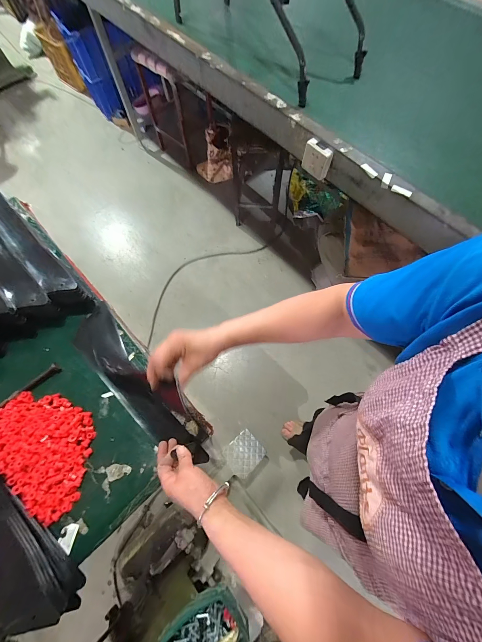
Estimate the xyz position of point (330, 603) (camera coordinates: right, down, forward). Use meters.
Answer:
(0.091, 0.289, 0.270)

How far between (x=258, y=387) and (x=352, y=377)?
1.545 feet

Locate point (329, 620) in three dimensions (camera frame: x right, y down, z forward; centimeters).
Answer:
(8.7, 29.5, 25.8)

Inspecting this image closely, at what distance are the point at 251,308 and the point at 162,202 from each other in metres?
0.957

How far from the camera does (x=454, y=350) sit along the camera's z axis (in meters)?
0.232

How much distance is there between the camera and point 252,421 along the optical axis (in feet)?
4.141

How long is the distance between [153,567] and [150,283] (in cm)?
130.3

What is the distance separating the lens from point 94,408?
0.522 metres

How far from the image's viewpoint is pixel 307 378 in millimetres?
1339

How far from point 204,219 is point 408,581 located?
1.765 m

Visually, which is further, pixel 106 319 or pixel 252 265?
pixel 252 265

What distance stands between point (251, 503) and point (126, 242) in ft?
5.144

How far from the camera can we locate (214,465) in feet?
3.845

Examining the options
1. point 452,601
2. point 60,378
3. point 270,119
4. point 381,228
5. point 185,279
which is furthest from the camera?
point 185,279

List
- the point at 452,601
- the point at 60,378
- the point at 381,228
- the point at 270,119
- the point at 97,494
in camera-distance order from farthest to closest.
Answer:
the point at 381,228, the point at 270,119, the point at 60,378, the point at 97,494, the point at 452,601

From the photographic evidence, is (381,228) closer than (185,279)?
Yes

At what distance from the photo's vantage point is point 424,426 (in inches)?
7.86

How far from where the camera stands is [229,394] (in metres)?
1.296

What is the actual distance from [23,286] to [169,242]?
3.809 feet

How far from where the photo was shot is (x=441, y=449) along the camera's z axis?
0.214 meters

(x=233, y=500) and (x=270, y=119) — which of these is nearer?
(x=270, y=119)

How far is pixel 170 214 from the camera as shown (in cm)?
173.0

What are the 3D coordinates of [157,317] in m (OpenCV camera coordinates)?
(-0.449, -0.018, 1.417)
